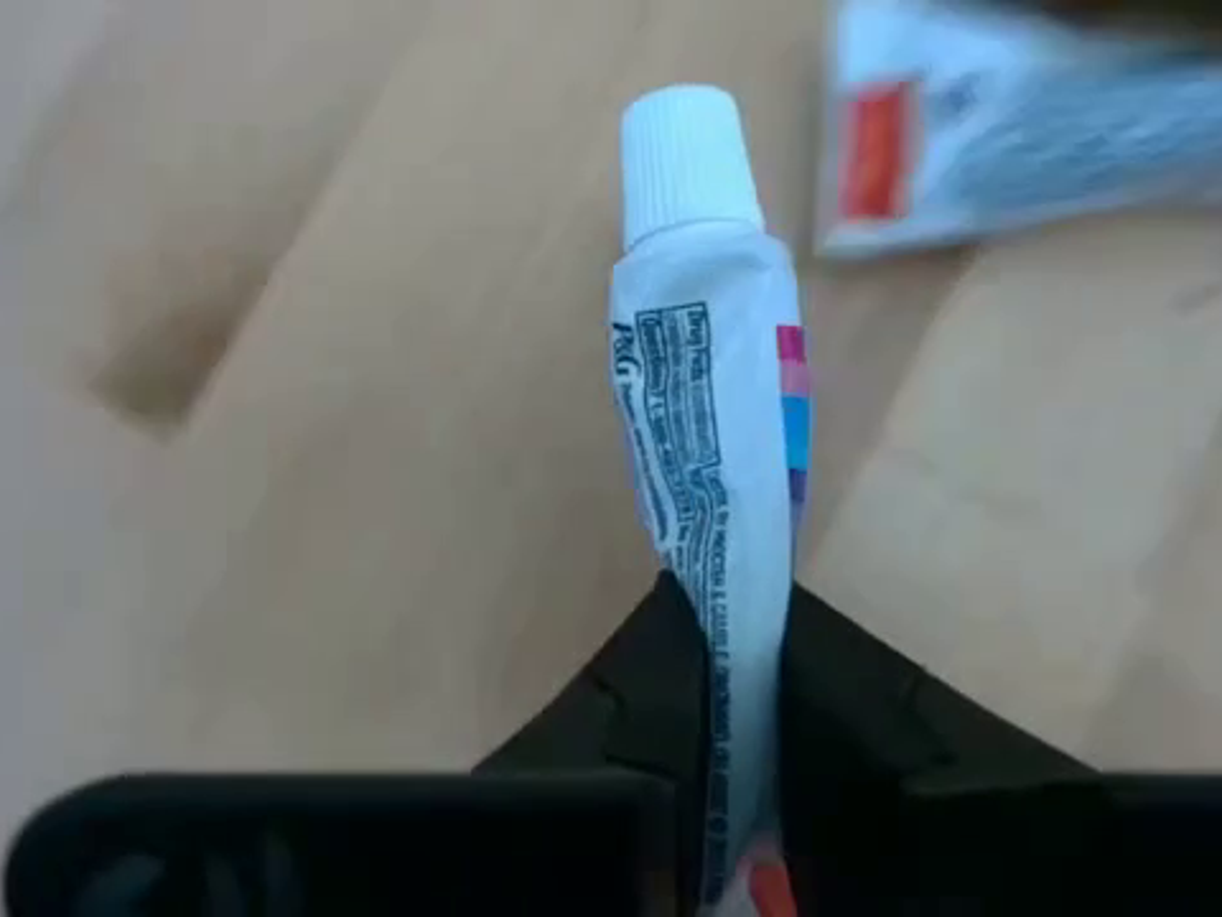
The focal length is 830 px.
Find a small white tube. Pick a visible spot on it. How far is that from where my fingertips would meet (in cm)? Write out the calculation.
Where the fingertips would meet: pixel (718, 607), depth ≈ 10.9 cm
Small white tube: pixel (711, 373), depth ≈ 8.7 cm
Ahead = object depth - fingertip depth = 8.7 - 10.9 = -2.2 cm
Right of the fingertips ≈ -0.3 cm
Down from the fingertips ≈ -2.8 cm
Total distance = √(ahead² + right² + down²) = √((-2.2)² + (-0.3)² + (-2.8)²) = 3.6 cm
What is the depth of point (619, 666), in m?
0.077
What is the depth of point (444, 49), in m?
0.131
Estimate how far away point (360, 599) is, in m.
0.123
